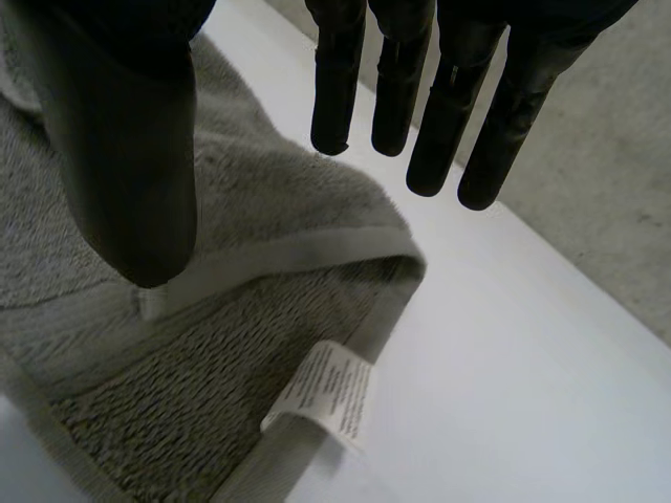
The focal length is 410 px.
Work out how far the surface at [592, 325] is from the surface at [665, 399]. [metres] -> 0.095
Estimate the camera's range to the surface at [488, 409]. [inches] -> 10.5
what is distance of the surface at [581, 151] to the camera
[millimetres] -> 564
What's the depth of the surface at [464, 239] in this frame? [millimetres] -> 430
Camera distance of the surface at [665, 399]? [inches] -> 16.7
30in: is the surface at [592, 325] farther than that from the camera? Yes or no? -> no
